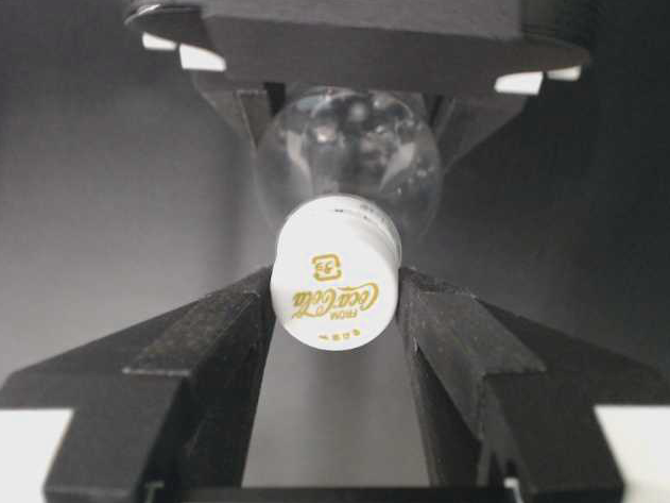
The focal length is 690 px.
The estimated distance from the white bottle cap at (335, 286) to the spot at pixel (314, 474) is 12 in.
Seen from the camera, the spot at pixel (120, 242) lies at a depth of 15 in.
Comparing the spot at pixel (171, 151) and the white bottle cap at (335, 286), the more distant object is the spot at pixel (171, 151).
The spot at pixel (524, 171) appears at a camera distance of 14 in.
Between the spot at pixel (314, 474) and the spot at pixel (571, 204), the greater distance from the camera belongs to the spot at pixel (314, 474).
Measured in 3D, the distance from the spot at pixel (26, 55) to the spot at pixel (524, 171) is 10 in.
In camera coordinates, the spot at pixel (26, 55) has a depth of 14 in.
